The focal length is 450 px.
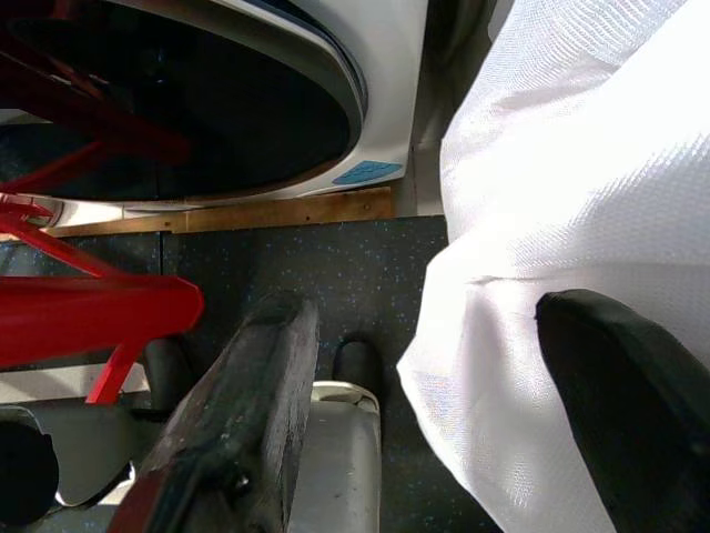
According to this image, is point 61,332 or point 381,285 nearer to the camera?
point 61,332

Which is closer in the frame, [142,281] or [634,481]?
[634,481]

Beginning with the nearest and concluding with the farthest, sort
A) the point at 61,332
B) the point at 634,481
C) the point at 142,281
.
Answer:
the point at 634,481, the point at 61,332, the point at 142,281

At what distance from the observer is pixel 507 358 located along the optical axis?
0.454ft

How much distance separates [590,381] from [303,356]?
52 millimetres

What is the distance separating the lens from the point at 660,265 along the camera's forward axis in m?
0.087

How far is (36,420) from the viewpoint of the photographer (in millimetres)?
369

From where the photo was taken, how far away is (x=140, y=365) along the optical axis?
66.1cm

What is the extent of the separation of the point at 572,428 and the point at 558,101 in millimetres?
87

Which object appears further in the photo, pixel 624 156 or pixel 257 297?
pixel 257 297

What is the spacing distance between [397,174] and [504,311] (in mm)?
546

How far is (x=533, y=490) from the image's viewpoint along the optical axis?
0.119m

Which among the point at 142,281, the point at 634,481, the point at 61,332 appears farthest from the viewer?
the point at 142,281

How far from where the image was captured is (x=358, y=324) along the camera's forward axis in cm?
64.3

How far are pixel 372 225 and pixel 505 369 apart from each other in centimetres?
52.3

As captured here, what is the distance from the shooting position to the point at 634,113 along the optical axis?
3.22 inches

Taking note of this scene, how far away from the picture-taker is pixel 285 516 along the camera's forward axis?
2.89 inches

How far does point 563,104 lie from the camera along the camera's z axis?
12.4cm

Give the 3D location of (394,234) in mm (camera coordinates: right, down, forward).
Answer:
(51, -30, 655)

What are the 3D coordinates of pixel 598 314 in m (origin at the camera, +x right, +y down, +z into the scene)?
(0.042, 0.011, 0.079)

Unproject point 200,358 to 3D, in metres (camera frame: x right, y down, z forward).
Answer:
(-0.235, 0.152, 0.660)

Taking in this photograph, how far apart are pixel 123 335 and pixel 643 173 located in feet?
1.854

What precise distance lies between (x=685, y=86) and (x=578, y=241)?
3.7 centimetres
